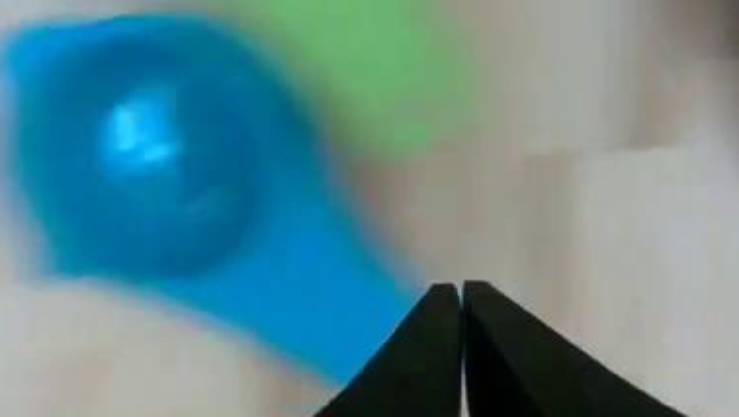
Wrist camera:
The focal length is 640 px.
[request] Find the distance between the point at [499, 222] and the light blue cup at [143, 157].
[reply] 106mm
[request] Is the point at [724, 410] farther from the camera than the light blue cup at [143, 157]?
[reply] Yep
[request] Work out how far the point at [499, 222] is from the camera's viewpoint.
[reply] 196mm
